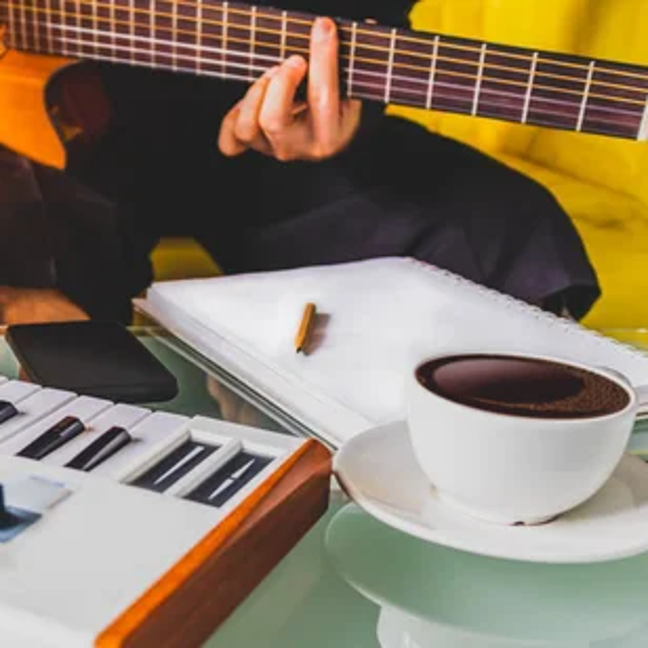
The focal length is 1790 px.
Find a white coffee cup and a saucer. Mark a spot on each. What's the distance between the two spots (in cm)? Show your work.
White coffee cup: pixel (514, 453), depth ~ 74.2 cm
Saucer: pixel (558, 541), depth ~ 76.1 cm
Gap across the image ~ 4.6 cm
Depth gap = 76.1 - 74.2 = 1.9 cm
Straight-line distance = sqrt(gap across the image**2 + depth gap**2) = sqrt(4.6**2 + 1.9**2) = 5.0 cm
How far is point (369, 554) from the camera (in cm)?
81.6
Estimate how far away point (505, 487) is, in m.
0.753
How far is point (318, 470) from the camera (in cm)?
79.9
